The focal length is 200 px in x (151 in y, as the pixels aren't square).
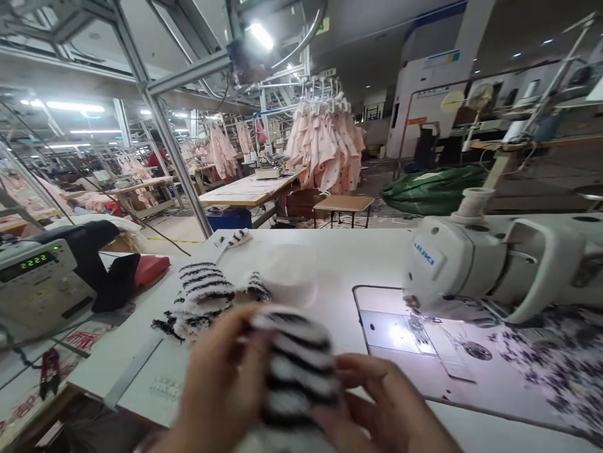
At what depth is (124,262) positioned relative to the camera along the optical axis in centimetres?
40.7

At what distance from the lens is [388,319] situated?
0.347 m

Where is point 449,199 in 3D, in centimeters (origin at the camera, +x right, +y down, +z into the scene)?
(138.9, -36.1, 250.0)

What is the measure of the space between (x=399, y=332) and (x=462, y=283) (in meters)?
0.175

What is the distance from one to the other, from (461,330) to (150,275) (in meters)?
0.569

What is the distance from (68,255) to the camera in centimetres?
29.0

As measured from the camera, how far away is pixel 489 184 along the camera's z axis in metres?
2.099

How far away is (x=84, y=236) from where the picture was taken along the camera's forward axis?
33.8 centimetres

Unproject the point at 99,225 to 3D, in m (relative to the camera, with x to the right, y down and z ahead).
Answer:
(-0.504, -0.001, 0.373)

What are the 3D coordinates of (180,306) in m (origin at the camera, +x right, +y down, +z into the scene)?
(-0.155, 0.141, 0.226)

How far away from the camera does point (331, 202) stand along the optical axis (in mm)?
1712

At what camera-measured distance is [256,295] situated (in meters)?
0.286

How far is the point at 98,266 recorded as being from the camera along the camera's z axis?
1.195ft

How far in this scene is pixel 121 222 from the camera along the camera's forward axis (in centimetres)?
137.4
